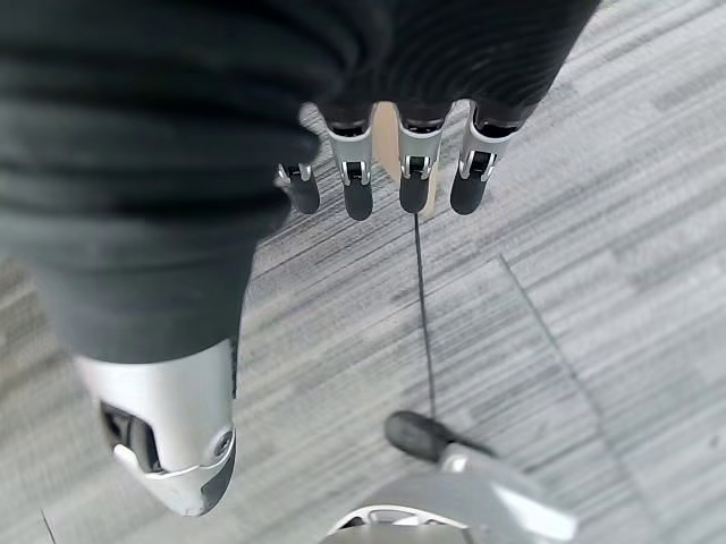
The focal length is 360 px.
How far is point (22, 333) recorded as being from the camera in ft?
2.25

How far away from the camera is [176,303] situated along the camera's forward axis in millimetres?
67

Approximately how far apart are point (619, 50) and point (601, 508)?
74.7 centimetres

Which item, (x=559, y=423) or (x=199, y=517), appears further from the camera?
(x=199, y=517)

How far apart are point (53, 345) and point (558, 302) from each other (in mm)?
895

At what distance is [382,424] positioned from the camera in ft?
1.94

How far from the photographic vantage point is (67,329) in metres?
0.07

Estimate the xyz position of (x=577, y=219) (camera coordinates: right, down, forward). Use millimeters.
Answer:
(377, -115, 585)

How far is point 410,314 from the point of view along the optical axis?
0.60 metres

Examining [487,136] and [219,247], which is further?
[487,136]

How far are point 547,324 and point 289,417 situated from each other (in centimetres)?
44.7

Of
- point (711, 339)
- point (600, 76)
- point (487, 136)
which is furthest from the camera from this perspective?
point (600, 76)

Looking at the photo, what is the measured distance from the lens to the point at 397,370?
1.956ft

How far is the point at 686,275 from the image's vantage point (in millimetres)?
553

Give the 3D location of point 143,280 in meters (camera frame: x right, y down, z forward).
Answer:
(-0.035, -0.002, 0.062)

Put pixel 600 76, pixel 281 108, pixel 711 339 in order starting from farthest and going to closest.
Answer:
pixel 600 76, pixel 711 339, pixel 281 108

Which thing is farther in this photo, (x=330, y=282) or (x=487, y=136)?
(x=330, y=282)

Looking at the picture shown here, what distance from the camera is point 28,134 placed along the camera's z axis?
4.7cm

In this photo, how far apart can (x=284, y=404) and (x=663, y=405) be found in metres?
0.59

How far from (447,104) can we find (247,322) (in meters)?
0.59

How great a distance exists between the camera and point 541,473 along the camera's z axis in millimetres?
552

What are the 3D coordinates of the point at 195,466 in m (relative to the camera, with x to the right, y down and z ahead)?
(-0.040, 0.047, 0.096)

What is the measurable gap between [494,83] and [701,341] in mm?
693
